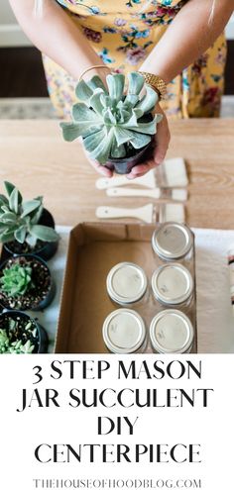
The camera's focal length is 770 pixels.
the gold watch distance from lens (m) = 1.25
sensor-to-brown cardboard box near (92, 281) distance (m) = 1.35
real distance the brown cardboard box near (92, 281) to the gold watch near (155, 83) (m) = 0.36
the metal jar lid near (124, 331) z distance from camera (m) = 1.24
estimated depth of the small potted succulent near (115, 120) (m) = 1.10
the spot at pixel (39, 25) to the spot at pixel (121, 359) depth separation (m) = 0.22
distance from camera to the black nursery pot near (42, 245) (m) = 1.33
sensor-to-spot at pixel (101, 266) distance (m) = 1.36
